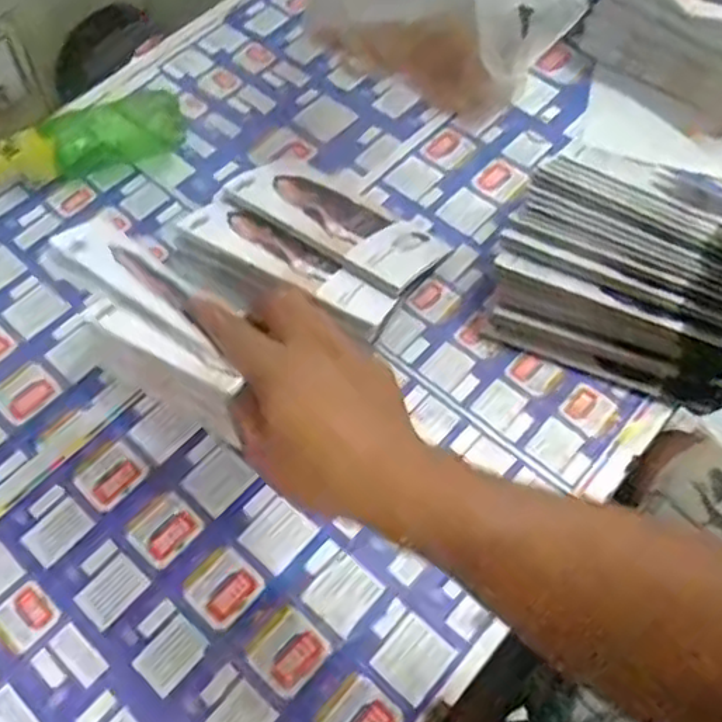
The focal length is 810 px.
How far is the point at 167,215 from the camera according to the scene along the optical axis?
0.696m

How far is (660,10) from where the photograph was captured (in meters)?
0.742

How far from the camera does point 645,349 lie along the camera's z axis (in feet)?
2.005

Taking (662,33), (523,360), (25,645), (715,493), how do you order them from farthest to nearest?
(662,33), (523,360), (715,493), (25,645)

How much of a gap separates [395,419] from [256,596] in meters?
0.200

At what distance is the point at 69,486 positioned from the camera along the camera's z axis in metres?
0.575

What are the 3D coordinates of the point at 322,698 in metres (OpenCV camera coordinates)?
(-0.024, 0.207, 0.512)

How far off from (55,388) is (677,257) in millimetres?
483

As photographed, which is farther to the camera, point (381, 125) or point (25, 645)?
point (381, 125)

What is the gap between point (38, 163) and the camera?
69.4 cm

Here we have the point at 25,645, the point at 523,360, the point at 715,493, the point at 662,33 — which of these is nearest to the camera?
the point at 25,645

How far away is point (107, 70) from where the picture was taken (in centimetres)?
78.4

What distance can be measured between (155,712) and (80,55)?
0.600 metres

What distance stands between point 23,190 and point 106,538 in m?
0.331

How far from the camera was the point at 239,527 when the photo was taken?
565 millimetres

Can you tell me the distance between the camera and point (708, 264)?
0.616 metres

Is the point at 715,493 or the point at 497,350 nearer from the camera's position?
the point at 715,493

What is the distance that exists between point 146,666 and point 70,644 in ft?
0.169

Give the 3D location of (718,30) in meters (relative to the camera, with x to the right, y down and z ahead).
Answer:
(0.318, -0.295, 0.720)

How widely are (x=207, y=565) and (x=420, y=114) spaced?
45.4 cm

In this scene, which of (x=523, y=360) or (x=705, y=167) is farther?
(x=705, y=167)

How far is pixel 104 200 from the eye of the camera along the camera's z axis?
710 millimetres

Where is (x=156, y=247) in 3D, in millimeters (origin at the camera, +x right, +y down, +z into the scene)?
(-172, -95, 672)
